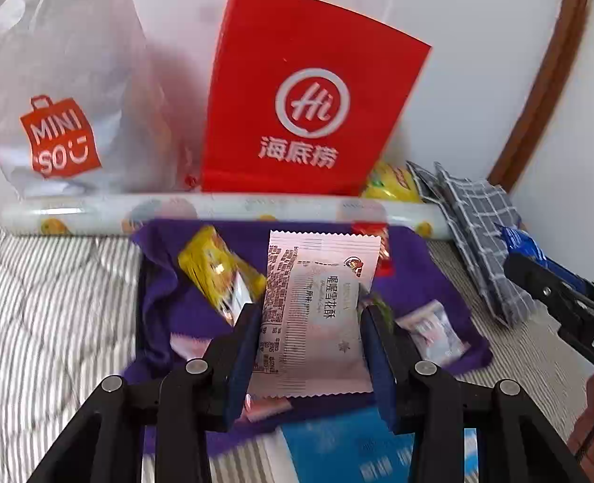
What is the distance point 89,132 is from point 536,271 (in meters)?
0.38

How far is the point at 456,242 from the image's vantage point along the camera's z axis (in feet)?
1.37

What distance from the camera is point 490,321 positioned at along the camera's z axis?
1.125 feet

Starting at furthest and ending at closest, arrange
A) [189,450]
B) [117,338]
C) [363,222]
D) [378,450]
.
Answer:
[363,222] > [117,338] > [378,450] > [189,450]

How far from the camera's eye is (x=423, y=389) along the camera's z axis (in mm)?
67

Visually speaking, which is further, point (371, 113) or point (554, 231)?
point (554, 231)

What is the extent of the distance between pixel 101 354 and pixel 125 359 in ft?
0.08

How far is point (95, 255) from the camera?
0.26m

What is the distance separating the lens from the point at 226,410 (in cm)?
6.5

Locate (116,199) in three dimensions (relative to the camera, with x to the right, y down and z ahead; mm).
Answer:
(-190, -43, 261)

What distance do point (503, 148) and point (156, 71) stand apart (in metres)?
0.77

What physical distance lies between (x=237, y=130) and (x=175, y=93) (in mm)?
145

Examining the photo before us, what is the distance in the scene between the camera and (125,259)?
0.878 ft

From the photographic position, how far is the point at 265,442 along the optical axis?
0.587ft

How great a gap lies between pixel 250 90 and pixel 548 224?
691mm

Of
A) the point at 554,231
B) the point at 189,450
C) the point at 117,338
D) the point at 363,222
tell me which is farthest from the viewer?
the point at 554,231

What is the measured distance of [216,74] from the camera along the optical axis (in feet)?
0.83

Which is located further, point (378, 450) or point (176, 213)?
point (176, 213)

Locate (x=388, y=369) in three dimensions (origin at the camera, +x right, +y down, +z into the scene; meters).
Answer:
(0.027, 0.038, 0.077)

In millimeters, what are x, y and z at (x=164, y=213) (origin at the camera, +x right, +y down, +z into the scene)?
(-135, -28, 274)

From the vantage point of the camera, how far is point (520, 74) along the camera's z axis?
1.422 feet

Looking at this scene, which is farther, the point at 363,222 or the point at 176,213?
the point at 363,222

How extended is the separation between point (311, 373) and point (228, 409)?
0.05 meters
